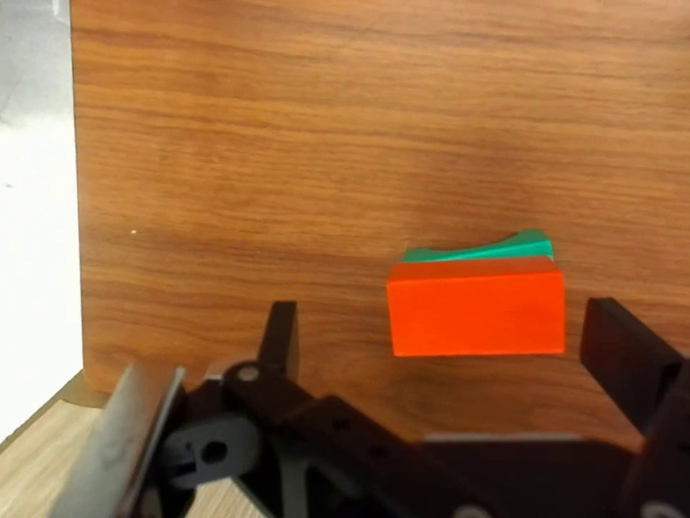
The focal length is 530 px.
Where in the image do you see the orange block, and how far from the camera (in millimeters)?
[478,316], 191 millimeters

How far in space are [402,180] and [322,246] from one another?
0.052 m

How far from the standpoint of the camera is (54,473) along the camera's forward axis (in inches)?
11.22

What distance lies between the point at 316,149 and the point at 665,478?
21.1 centimetres

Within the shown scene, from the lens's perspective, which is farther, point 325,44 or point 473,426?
point 473,426

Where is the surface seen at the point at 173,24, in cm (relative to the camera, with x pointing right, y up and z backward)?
(-8.4, 11.4, -26.0)

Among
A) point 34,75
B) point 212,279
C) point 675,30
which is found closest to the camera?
point 675,30

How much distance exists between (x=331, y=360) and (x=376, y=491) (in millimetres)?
207

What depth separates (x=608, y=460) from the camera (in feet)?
0.294

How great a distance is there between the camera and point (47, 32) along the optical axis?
111.6cm

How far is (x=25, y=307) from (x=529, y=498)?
4.711 ft

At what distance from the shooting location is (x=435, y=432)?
0.277m

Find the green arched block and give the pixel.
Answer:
(484, 250)

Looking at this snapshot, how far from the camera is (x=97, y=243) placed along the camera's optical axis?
296 mm

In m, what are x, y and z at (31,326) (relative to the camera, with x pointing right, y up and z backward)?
(-0.754, -0.164, -1.285)

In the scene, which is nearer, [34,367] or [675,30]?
[675,30]

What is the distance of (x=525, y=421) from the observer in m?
0.264

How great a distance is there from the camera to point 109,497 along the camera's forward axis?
0.263 feet

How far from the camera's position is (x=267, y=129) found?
26.1 cm
